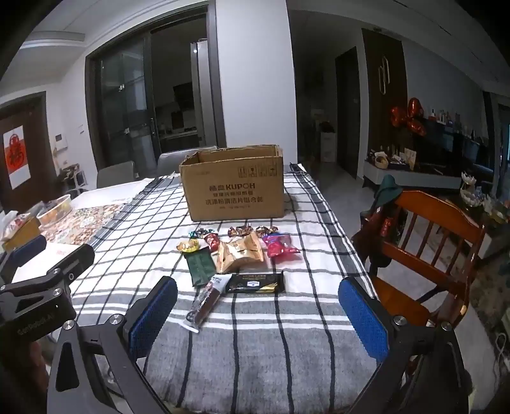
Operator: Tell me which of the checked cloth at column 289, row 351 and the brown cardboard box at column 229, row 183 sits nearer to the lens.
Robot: the checked cloth
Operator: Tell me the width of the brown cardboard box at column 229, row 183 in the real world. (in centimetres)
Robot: 23.0 cm
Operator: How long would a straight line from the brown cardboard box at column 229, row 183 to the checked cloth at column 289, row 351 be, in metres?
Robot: 0.348 m
